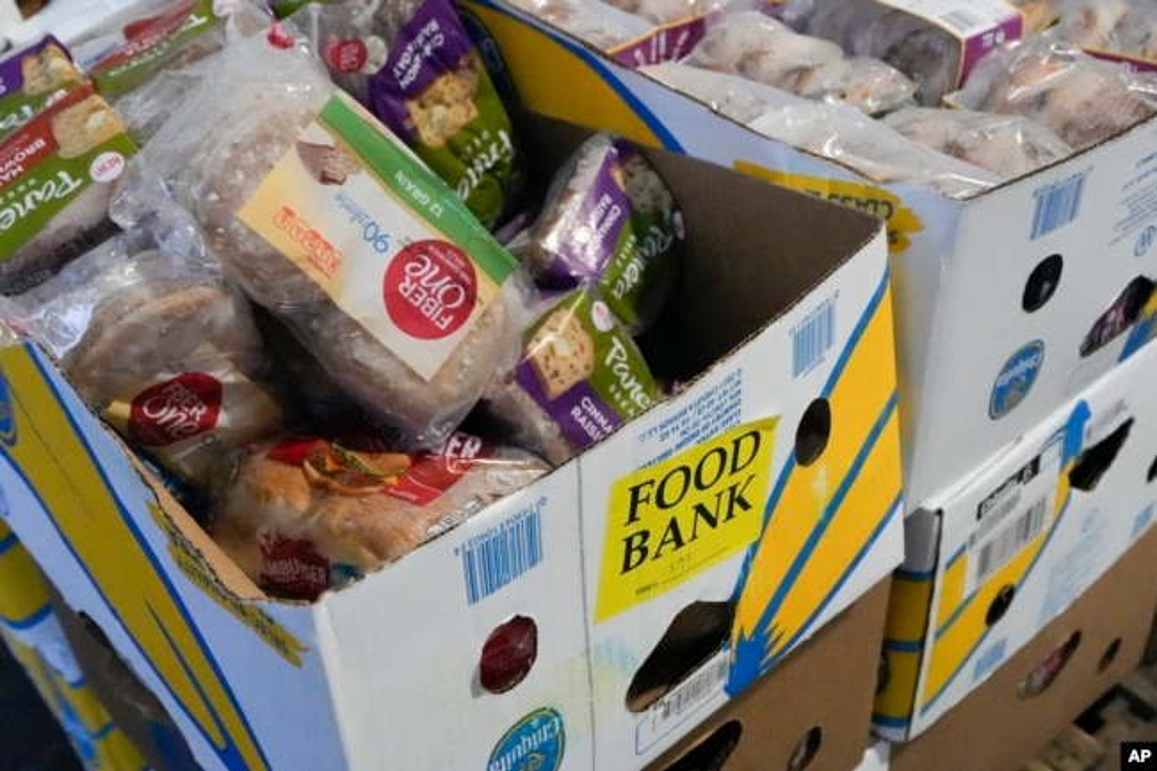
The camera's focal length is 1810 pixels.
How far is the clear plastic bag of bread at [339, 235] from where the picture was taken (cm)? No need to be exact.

106

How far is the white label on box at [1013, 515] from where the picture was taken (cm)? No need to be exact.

135

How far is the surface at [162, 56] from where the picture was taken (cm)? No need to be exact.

127

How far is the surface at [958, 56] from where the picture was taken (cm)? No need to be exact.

139

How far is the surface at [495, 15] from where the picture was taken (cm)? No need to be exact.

138

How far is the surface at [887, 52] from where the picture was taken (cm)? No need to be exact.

143

